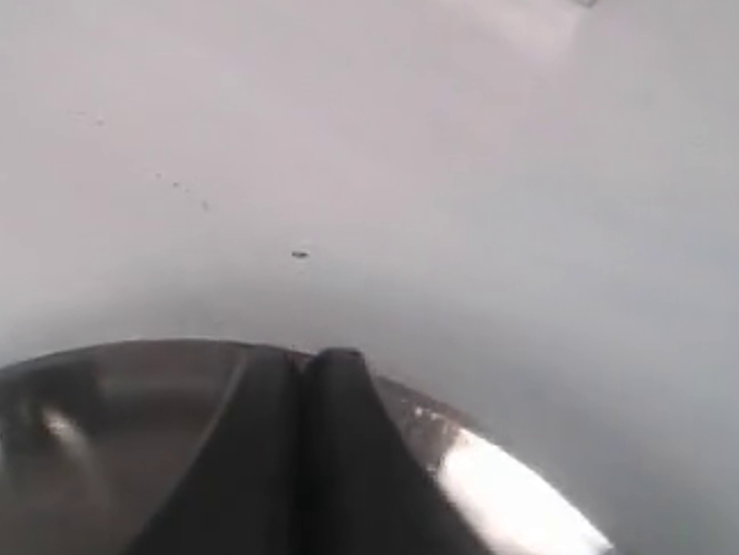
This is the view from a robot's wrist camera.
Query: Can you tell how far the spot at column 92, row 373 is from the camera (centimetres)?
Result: Roughly 28.8cm.
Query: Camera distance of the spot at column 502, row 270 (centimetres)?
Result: Roughly 33.0cm.
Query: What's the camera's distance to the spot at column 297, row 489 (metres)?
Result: Roughly 0.091m.
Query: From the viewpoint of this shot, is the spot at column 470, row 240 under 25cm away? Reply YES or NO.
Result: NO.
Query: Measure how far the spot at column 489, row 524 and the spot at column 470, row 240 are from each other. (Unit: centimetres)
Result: Roughly 8.5cm.
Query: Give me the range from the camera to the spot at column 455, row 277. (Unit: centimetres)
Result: Roughly 32.6cm.
